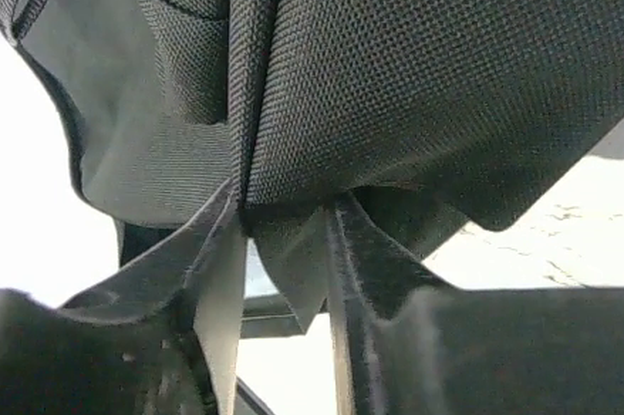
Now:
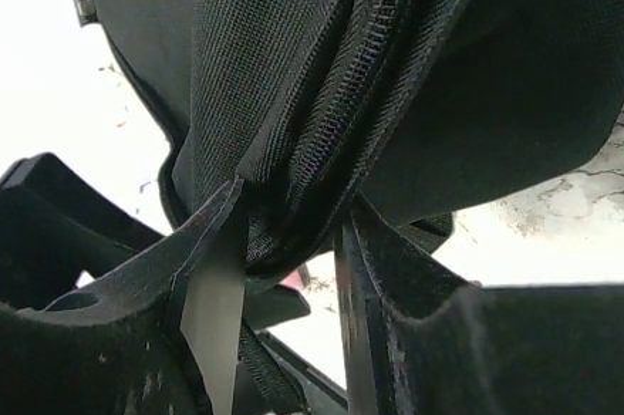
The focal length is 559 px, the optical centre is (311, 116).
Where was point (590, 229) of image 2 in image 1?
hidden
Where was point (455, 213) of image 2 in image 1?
hidden
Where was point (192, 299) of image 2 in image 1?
on the gripper
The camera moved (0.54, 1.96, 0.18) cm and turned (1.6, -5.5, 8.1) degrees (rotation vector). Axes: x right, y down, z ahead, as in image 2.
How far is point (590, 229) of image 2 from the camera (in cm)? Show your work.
Match in image 1: hidden, so can't triangulate
Depth by eye ≈ 17.0 cm
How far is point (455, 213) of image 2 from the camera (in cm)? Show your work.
Match in image 1: hidden, so can't triangulate
Depth by eye ≈ 22.6 cm
